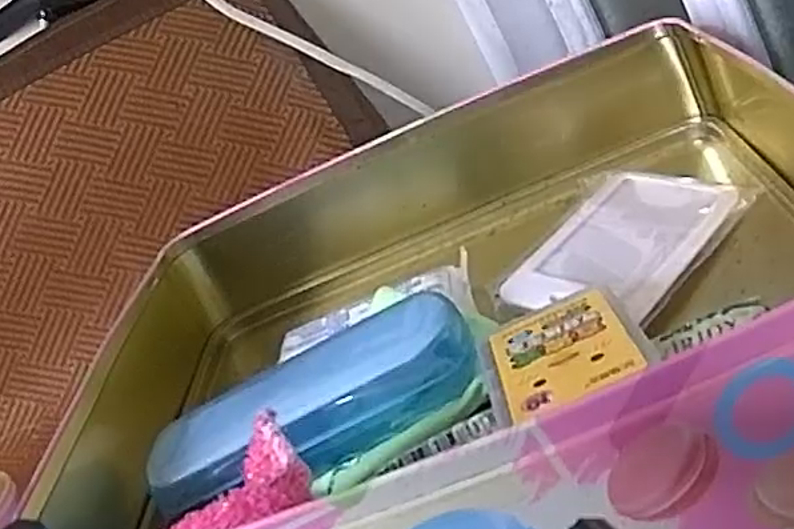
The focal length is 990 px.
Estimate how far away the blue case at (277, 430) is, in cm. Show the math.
Actual span ≈ 13.8 cm
Edge pixels: (153, 496), (468, 330)
Span in pixels = √((468 - 153)² + (496 - 330)²) = 356 px
Depth = focal length · actual span / span in pixels = 990 · 13.8 / 356 = 38.4 cm
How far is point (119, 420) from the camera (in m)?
0.404
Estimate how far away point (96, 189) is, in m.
0.603
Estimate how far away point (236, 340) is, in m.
0.538
